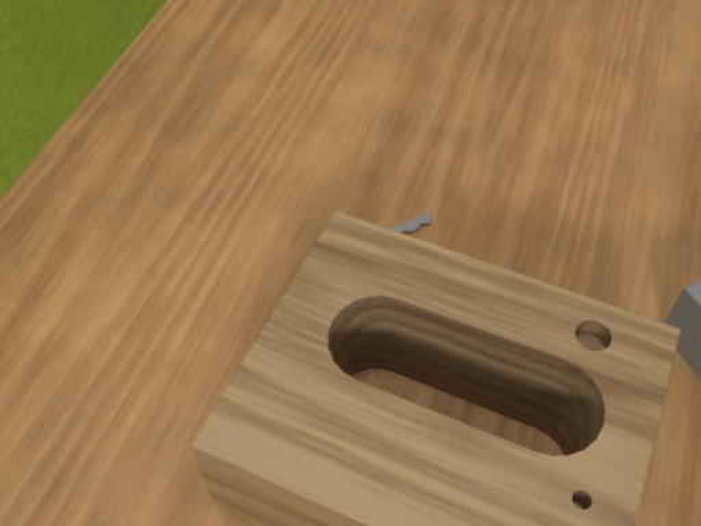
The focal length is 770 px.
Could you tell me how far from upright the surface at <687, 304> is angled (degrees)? About 1 degree.
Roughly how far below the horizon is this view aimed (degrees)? About 53 degrees.
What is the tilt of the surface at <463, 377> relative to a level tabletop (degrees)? About 90 degrees.
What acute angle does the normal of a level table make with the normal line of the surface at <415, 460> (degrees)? About 0 degrees.
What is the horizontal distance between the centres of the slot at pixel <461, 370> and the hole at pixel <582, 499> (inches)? About 2 in.
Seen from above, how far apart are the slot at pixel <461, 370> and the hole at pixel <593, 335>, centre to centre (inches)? About 2 in.
